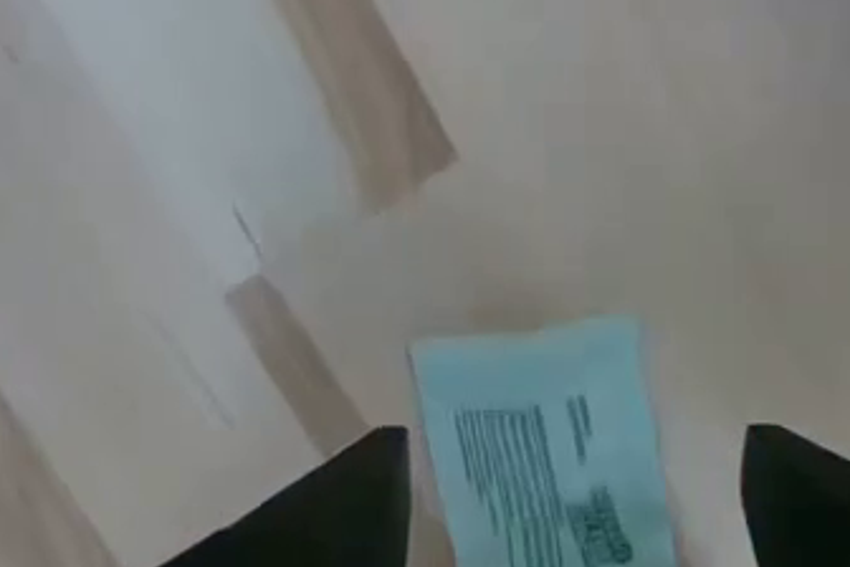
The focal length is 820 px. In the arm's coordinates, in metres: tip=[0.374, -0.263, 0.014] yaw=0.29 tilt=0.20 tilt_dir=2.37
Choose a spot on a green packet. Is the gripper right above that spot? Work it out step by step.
Green packet: pixel (535, 398)
Going straight down, the gripper lands at: (586, 442)
Offset right in the picture ≈ -0.007 m
Offset up in the picture ≈ 0.006 m
Picture right, in the arm's axes = (cos(yaw), sin(yaw)) = (cos(0.29), sin(0.29)) = (0.958, 0.286)
Picture up, in the arm's axes = (-sin(yaw), cos(yaw)) = (-0.286, 0.958)
Move = offset right × picture right + offset up × picture up = -0.007 × (0.958, 0.286) + 0.006 × (-0.286, 0.958) = (-0.008, 0.004) m
Goal = tip + move = (0.374, -0.263) + (-0.008, 0.004) = (0.366, -0.259) m
Distance to move = √((-0.008)² + 0.004²) = 0.009 m
Lined up (within 0.02 m)? 0.009 < 0.02, so yes
